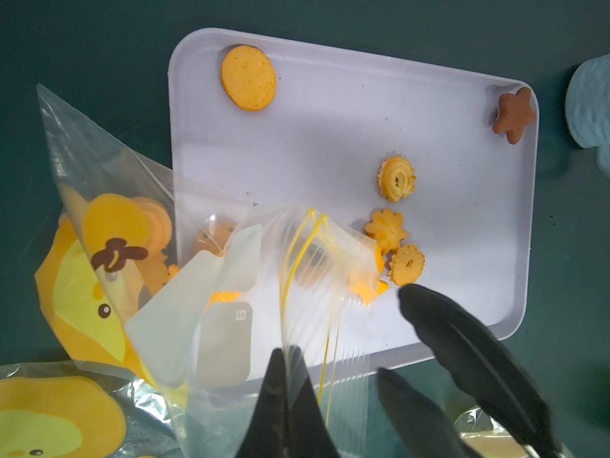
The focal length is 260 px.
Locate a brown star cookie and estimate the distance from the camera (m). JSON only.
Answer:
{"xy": [514, 115], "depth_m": 0.280}

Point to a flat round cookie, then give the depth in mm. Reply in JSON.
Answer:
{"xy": [248, 77], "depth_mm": 183}

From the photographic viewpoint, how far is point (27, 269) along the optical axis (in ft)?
0.50

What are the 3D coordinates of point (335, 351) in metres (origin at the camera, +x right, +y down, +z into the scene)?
(0.027, 0.106, 0.244)

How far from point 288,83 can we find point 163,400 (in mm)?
240

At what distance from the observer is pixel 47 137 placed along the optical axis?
14.8 cm

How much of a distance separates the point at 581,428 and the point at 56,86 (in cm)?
71.9

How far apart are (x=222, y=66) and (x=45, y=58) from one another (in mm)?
107

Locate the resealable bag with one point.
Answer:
(334,254)

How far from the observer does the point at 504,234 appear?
1.030ft

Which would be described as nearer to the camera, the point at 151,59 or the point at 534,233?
the point at 151,59

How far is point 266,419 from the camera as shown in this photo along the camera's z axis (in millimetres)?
65

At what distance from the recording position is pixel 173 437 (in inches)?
7.57

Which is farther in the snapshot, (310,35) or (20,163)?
(310,35)

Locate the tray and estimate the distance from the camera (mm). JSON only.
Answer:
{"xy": [318, 118], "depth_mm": 214}

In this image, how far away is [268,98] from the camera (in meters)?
0.19

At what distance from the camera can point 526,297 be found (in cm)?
32.8

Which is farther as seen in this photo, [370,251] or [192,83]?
[370,251]

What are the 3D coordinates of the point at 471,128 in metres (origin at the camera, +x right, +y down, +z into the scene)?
(0.172, -0.098, 0.279)

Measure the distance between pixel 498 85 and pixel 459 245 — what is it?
164 millimetres

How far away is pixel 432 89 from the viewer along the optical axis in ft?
0.83
